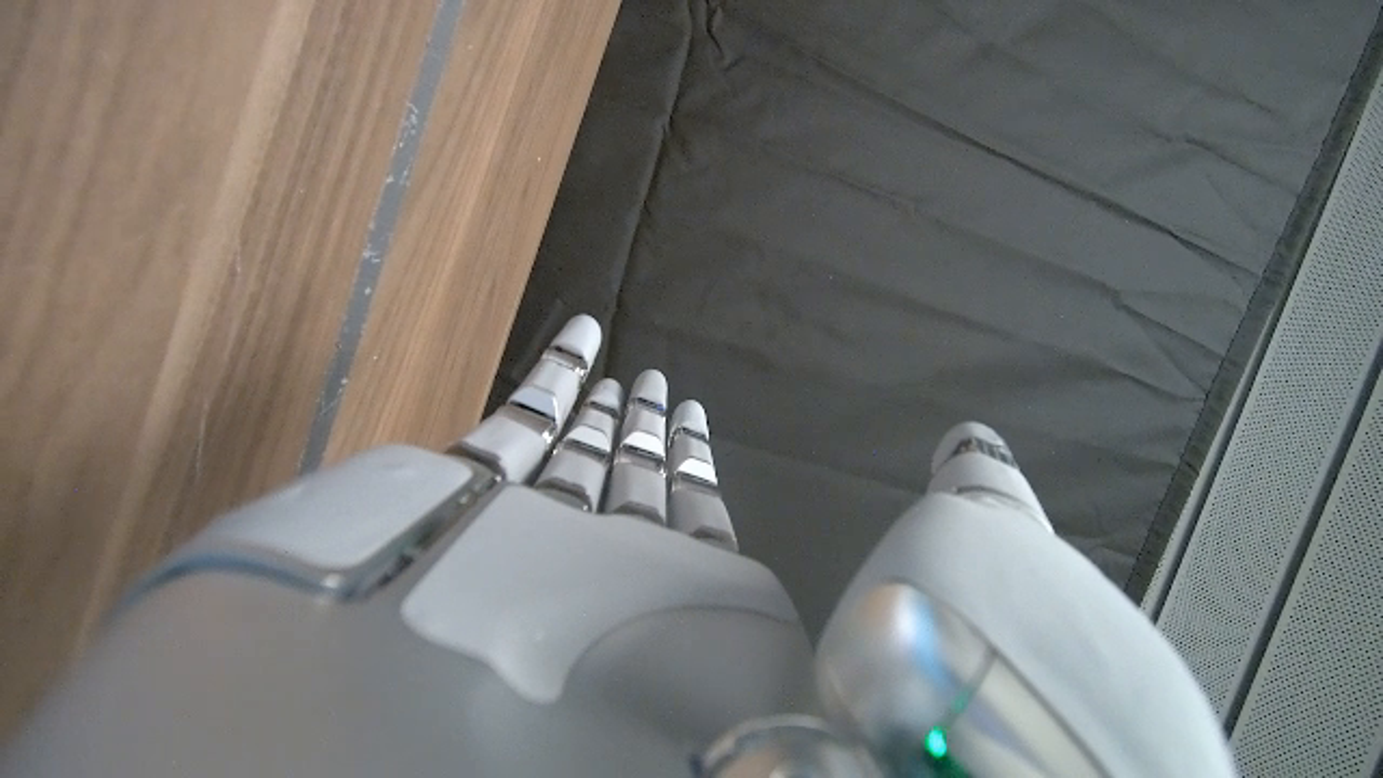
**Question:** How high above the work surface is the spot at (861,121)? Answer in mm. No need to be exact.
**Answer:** Its height is 273 mm.

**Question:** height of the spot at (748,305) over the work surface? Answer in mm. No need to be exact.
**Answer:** Its height is 225 mm.

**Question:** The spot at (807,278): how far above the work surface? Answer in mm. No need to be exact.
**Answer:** Its height is 277 mm.

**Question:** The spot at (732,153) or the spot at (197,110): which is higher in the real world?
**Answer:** It's the spot at (732,153).

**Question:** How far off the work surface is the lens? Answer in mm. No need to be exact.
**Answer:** The camera is at 146 mm.

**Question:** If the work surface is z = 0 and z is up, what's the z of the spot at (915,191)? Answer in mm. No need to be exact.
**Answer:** It's 359 mm up.

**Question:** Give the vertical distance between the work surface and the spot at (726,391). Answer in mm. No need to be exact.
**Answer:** Its height is 235 mm.

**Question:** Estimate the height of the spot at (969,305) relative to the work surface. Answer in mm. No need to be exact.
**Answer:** Its height is 472 mm.

